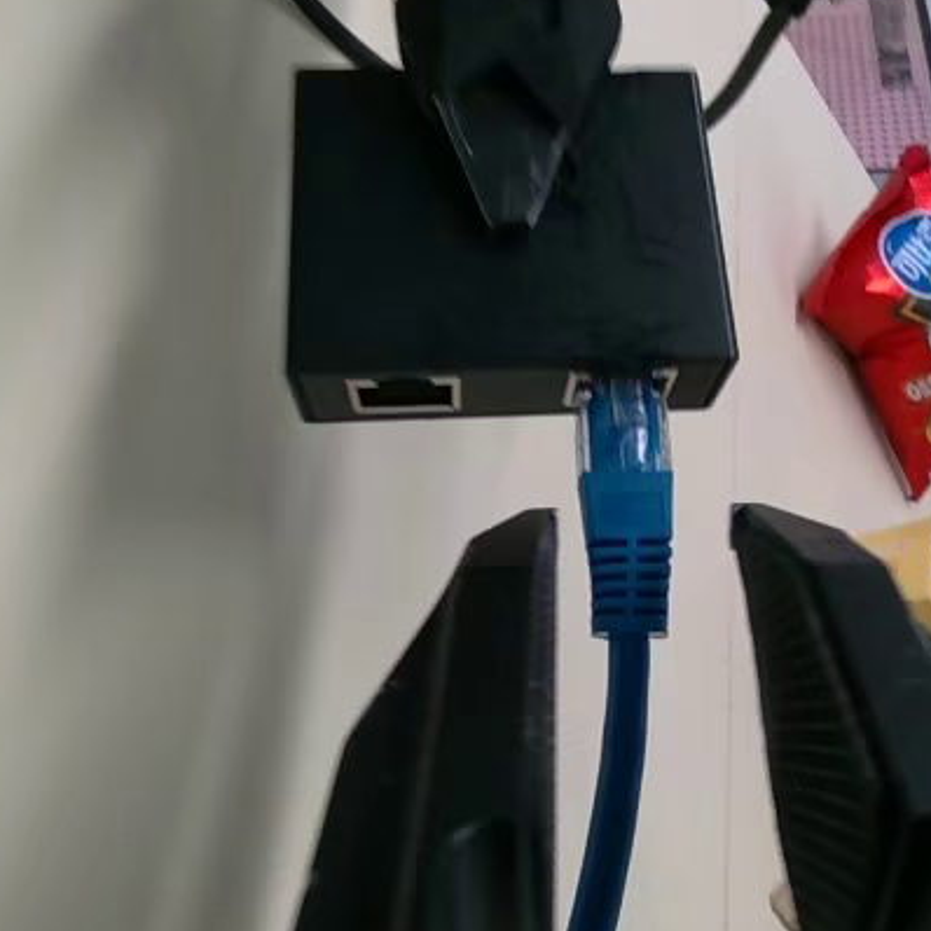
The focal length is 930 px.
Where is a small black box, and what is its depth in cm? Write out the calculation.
Position in the image: (433, 314)
Edge pixels: (293, 245), (719, 245)
Apparent span = 719 − 293 = 426 px
Real span ≈ 5.9 cm
Distance from the camera = focal length × real span / apparent span = 930 × 5.9 / 426 = 12.9 cm
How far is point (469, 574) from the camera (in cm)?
8.0
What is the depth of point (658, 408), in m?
0.128
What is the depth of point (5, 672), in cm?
16.1
